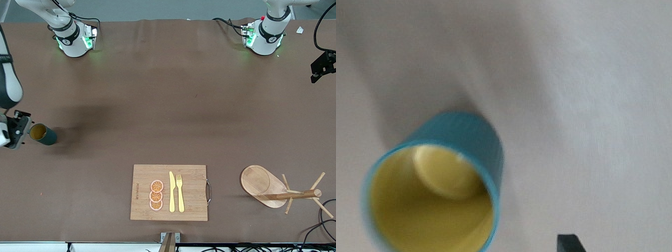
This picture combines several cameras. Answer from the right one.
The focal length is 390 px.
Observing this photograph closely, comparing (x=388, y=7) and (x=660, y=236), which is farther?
(x=660, y=236)

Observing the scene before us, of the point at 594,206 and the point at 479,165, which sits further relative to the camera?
the point at 594,206

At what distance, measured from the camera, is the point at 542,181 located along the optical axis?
308 mm

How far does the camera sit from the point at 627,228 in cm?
31.3

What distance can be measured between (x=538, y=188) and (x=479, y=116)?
0.07 m

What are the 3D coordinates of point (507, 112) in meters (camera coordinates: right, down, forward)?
(0.002, -0.011, 0.297)

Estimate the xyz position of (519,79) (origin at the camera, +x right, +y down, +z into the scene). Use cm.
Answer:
(1.1, -3.5, 29.1)

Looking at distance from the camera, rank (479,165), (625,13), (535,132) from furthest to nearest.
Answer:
(535,132) → (625,13) → (479,165)

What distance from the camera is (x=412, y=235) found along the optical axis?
24.8 centimetres

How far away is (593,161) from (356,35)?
207 millimetres

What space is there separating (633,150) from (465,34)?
0.15m

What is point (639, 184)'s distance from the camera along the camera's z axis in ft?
1.00

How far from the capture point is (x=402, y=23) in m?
0.28

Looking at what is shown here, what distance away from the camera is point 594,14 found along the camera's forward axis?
27.7 cm

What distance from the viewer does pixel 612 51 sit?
0.28m

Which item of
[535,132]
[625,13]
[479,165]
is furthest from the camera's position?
[535,132]

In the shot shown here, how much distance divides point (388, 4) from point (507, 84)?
10.9 centimetres

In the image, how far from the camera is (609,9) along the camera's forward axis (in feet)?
0.90

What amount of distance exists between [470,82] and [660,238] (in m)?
0.19

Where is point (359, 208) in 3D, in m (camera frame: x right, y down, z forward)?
(-0.123, 0.070, 0.324)

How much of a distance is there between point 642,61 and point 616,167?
0.08 m

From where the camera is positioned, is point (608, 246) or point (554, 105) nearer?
point (554, 105)

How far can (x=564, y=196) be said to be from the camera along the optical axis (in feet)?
1.02
